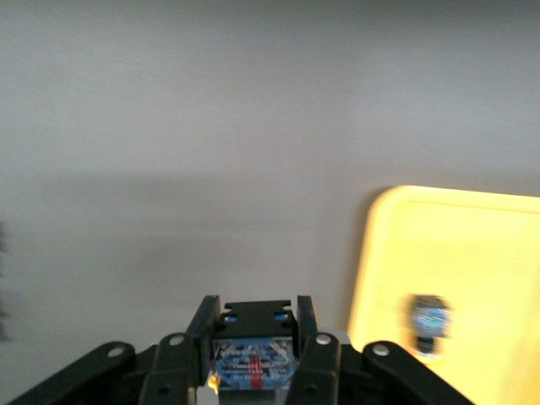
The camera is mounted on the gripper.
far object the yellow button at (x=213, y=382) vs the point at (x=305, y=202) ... The point at (x=305, y=202).
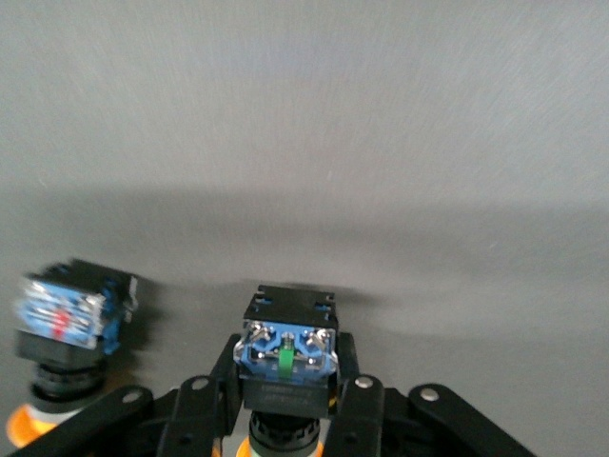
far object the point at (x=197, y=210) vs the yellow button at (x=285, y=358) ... The point at (x=197, y=210).
